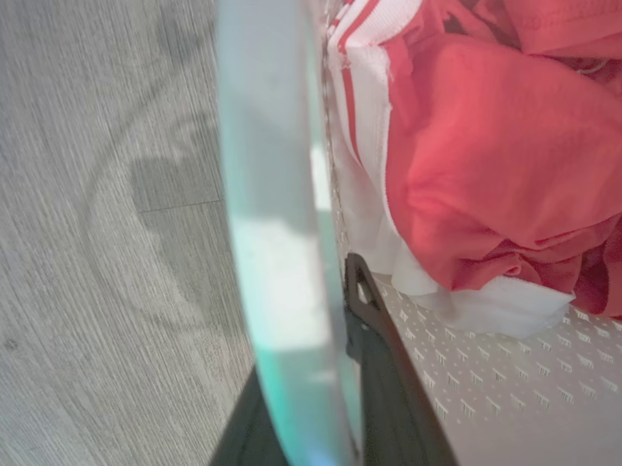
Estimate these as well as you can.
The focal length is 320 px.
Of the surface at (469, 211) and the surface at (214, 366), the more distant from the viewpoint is the surface at (214, 366).
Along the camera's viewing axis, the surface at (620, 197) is 13 cm out.
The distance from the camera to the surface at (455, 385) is 14 cm.
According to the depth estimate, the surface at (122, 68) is 18 cm from the camera.
